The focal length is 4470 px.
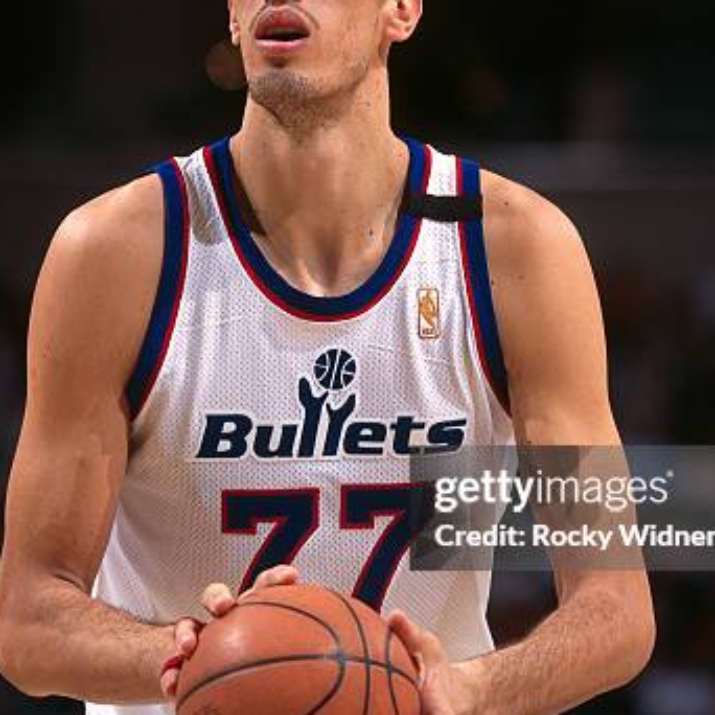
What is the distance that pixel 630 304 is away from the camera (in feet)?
75.9

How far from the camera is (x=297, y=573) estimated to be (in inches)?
246

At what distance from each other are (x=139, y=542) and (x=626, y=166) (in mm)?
19654

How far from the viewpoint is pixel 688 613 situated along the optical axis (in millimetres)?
18746

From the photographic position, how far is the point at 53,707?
57.6 feet

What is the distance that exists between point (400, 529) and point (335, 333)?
31cm

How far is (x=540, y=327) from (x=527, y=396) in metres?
0.11

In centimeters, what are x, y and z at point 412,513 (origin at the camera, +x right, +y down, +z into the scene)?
(8, 23, 668)

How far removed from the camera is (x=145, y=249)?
6.60 m

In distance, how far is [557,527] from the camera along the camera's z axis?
6639 millimetres

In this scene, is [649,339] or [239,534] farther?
[649,339]

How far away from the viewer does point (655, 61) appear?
28.2 meters

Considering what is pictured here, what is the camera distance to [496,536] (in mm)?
6969

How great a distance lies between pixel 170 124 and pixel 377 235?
18.7 metres

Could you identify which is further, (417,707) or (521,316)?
(521,316)

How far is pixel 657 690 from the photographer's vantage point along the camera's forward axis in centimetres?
1808

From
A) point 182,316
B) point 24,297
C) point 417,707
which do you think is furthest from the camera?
point 24,297

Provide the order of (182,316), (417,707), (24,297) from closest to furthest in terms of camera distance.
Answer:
(417,707)
(182,316)
(24,297)

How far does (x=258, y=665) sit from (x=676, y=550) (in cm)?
383

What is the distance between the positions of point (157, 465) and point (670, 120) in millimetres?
21548

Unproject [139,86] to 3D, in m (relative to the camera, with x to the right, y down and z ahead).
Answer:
(-1.32, -1.64, 27.06)

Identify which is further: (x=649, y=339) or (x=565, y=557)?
(x=649, y=339)

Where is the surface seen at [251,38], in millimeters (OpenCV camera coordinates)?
(-156, -471, 6591)
